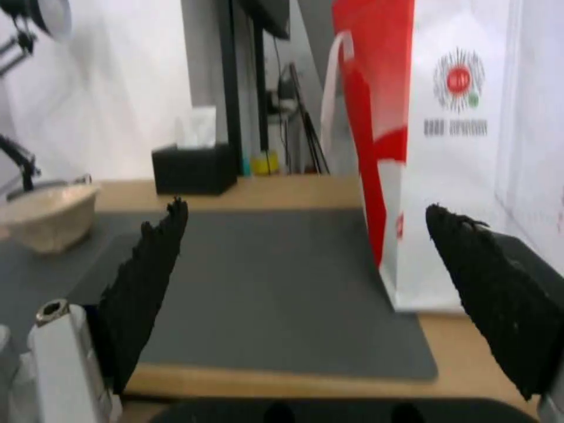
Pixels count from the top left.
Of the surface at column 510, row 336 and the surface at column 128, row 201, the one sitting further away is the surface at column 128, row 201.
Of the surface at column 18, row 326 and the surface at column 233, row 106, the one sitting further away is the surface at column 233, row 106.
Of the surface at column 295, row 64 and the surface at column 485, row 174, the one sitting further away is the surface at column 295, row 64.
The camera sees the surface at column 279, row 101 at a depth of 2483 millimetres.
